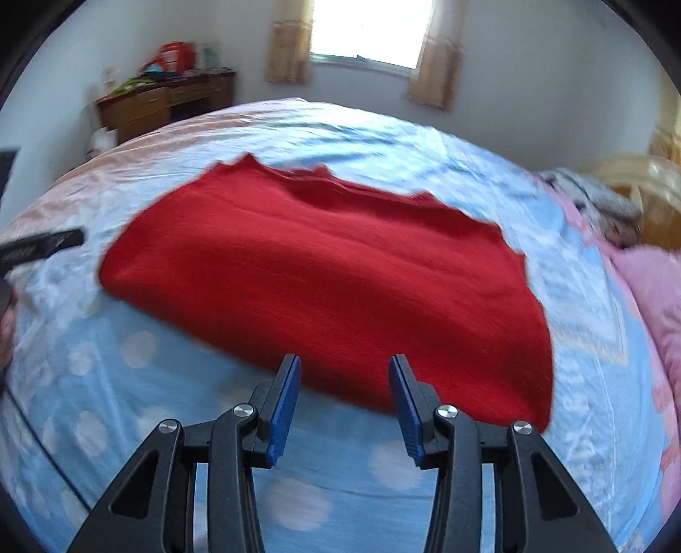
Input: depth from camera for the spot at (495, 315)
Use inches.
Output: 6.3
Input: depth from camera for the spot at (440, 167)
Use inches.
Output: 17.3
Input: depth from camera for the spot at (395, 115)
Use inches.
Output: 61.6
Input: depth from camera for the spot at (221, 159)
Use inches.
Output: 12.7
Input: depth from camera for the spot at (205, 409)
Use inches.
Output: 4.3
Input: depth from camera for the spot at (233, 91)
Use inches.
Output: 63.8
